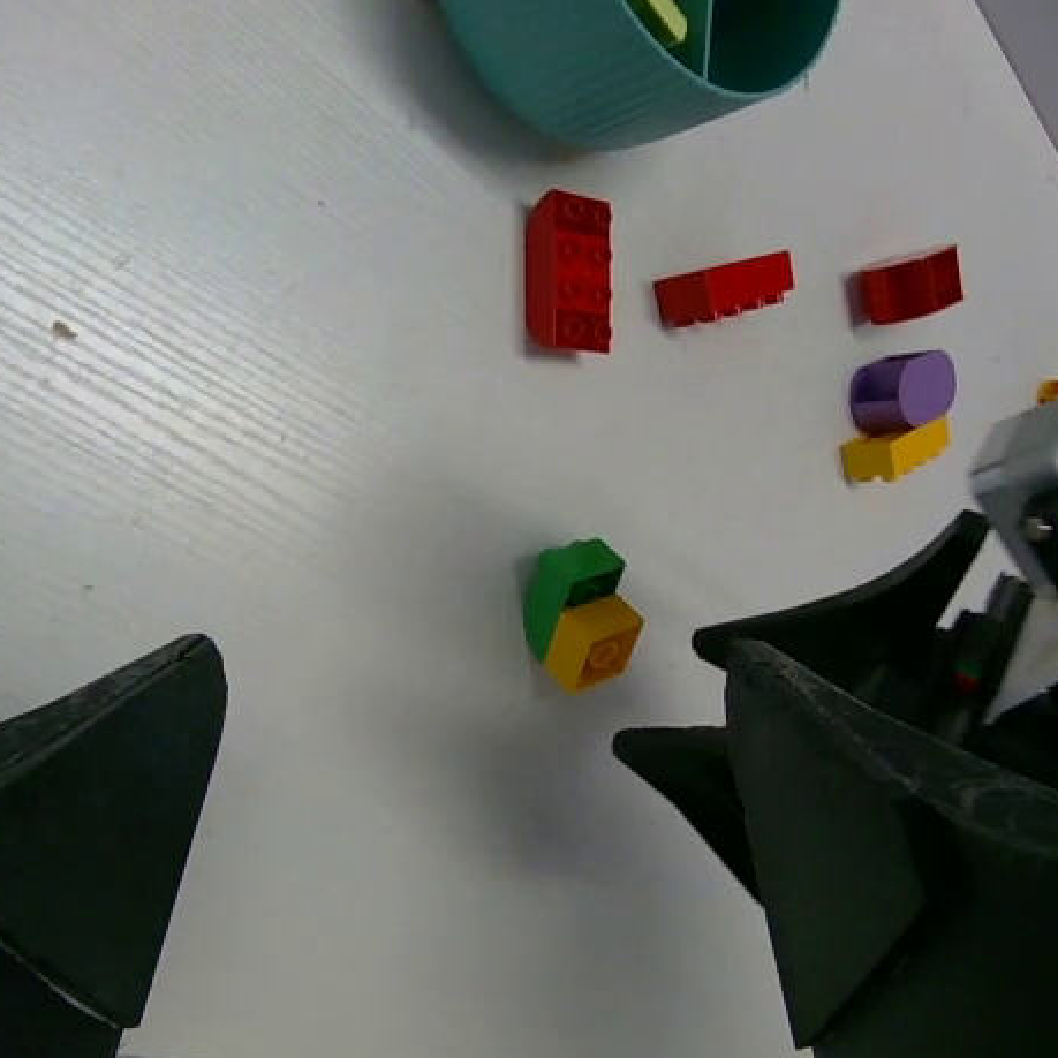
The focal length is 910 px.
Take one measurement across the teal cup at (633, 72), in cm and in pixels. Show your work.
Real span ≈ 12.2 cm
Endpoints: (478, 72), (805, 72)
Span in pixels = 805 - 478 = 327 px
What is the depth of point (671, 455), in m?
0.439
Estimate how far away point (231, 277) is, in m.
0.305
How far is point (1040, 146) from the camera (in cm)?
65.1
